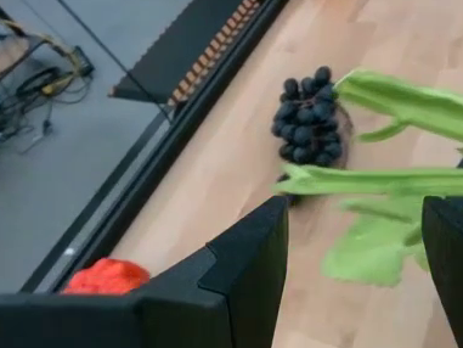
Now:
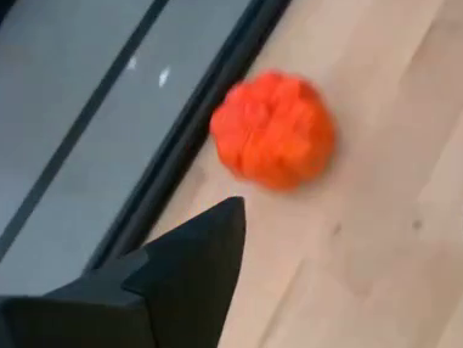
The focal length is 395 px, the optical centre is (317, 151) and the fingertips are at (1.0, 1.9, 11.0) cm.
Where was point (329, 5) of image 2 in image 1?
[175, 201]
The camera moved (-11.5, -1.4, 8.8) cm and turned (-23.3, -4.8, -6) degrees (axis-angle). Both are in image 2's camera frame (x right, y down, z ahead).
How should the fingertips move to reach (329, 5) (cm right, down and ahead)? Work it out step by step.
Same point in image 1: (175, 201)
Lens distortion: small
Without the rotation = (175, 201) rotated by (23.3, 4.8, 6) degrees = (211, 24)
Parallax in x = 211 - 329 = -118 px
Pixels from centre = 211 - 317 = -106 px
Depth = (focal length · move right - pixels from centre · move ahead) / parallax = (395 · (-11.5) - (-106) · 8.8) / (-118) = (-4542.5 - (-932.8)) / (-118) = -3609.7 / (-118) = 30.6 cm
Right of the camera = (x - centre x) · depth / focal length = (329 - 317) · 30.6 / 395 = 0.9 cm
Down from the camera = (y - centre y) · depth / focal length = (5 - 151) · 30.6 / 395 = -11.3 cm
From the fingertips = (right, down, depth) - fingertips = (0.9, -11.3, 30.6) - (1.0, 1.9, 11.0) = (-0.1, -13.2, 19.6) cm
Would closing now pinch that exact spot? no
